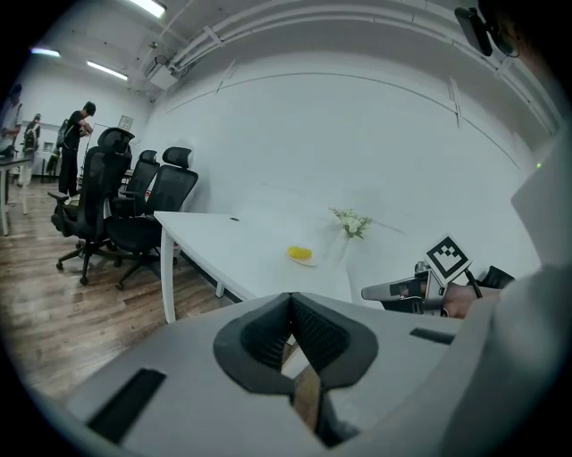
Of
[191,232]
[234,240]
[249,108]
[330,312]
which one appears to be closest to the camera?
[330,312]

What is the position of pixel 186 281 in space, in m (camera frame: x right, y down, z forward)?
(-1.019, 0.543, 1.123)

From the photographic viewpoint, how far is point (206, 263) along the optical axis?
37.1 cm

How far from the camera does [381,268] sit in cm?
74.3

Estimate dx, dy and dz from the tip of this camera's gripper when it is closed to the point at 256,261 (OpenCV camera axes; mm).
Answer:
(-123, 72, 370)

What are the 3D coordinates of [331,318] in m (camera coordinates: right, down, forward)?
(0.025, 0.051, 0.066)

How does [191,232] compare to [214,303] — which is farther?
[214,303]

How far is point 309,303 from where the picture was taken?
86 millimetres

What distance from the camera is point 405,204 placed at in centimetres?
67.7

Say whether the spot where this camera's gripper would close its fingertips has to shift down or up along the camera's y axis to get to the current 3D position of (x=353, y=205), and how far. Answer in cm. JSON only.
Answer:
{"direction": "up", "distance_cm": 19.4}

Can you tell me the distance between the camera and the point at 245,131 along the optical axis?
1061mm

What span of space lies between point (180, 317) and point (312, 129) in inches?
68.36

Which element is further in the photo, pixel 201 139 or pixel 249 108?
pixel 201 139

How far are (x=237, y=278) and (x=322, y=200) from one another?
0.707m

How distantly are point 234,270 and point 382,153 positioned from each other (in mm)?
1045

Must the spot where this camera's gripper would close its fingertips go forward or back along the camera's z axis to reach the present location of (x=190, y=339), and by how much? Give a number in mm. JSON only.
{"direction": "back", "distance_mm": 67}

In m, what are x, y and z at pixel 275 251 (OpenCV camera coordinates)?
(-0.057, 0.115, 0.654)

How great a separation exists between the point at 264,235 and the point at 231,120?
128.6 cm

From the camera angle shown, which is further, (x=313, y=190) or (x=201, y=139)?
(x=201, y=139)

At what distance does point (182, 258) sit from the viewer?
4.648 ft

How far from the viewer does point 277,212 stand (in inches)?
38.30

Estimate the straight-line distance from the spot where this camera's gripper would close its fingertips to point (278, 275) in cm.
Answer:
35.4

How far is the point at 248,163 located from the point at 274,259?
883 millimetres

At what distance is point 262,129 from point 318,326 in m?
1.319

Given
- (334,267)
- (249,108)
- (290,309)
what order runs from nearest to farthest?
(290,309) → (334,267) → (249,108)

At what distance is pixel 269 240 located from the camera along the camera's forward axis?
780 millimetres

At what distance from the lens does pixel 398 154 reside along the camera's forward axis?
668mm
